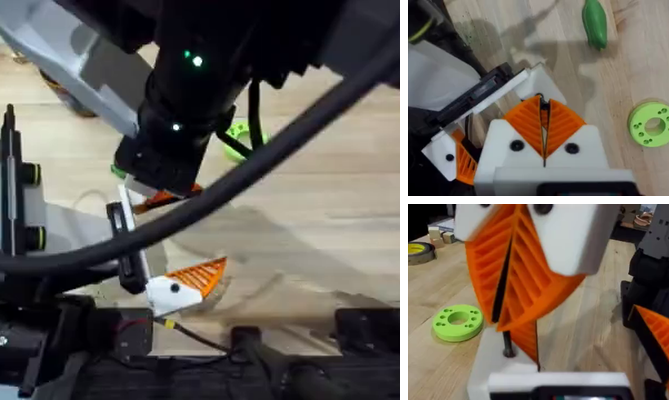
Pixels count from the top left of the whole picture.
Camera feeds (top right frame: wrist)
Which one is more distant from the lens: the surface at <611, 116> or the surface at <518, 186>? The surface at <611, 116>.
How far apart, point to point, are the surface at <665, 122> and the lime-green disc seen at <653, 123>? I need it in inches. About 0.9 inches.
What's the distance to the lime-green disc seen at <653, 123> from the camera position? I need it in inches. About 15.5 inches.
